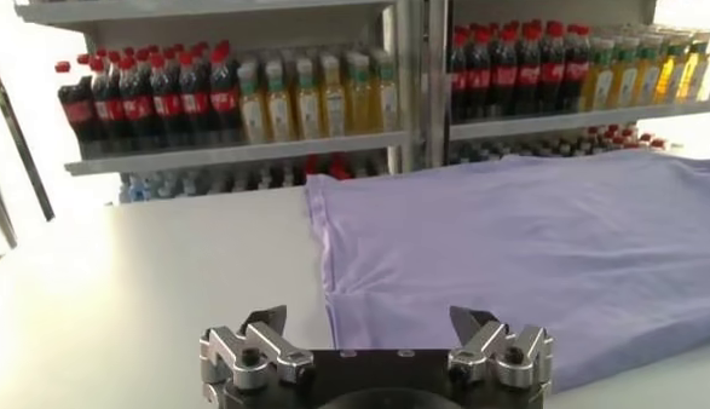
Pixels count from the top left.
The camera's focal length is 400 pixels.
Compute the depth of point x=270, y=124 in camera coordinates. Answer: Around 1066 mm.
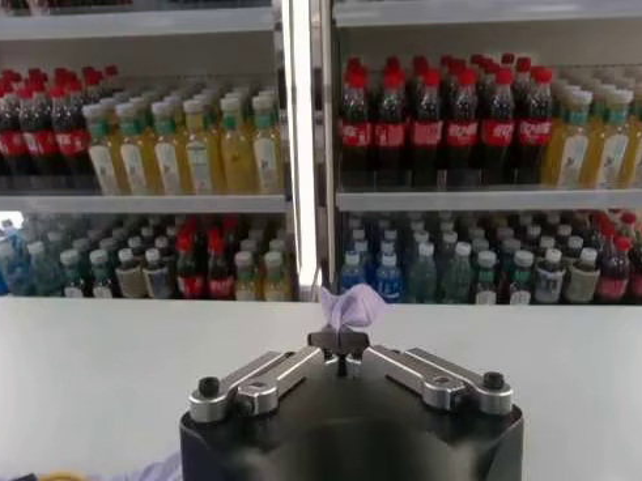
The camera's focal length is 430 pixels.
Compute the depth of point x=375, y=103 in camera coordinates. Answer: Around 877 mm.
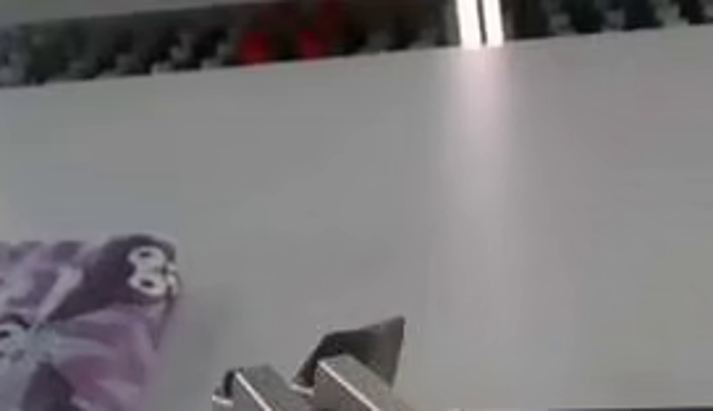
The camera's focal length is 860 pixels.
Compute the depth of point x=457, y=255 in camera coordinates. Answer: Around 369 mm.
